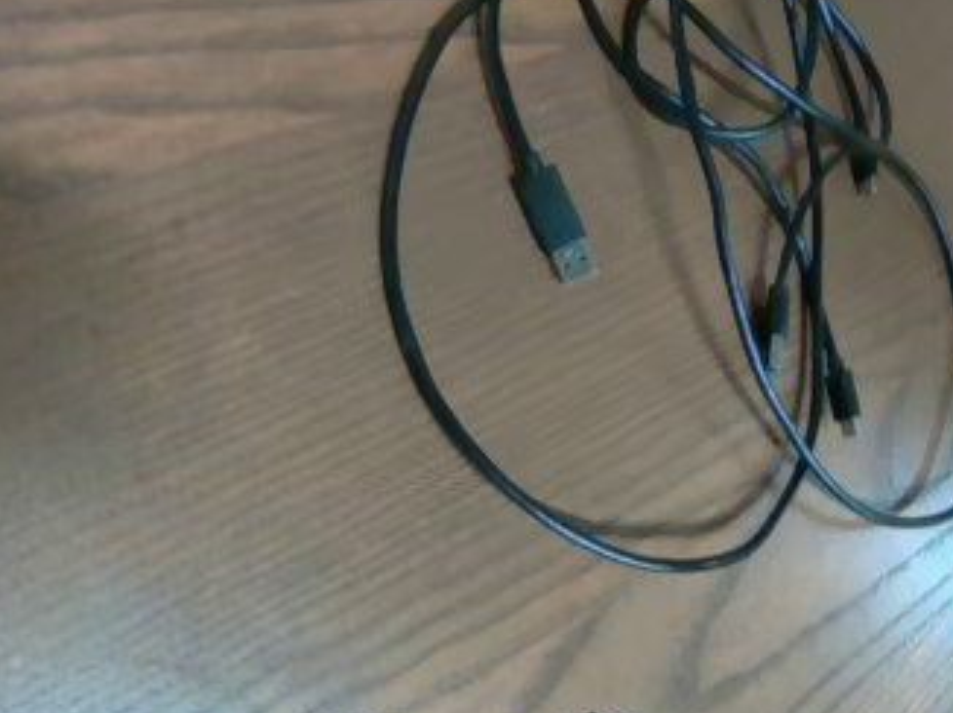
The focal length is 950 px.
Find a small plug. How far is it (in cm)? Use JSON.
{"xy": [553, 220], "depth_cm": 32.4}
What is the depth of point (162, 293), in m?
0.259
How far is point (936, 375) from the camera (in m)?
0.436
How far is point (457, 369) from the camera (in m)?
0.304
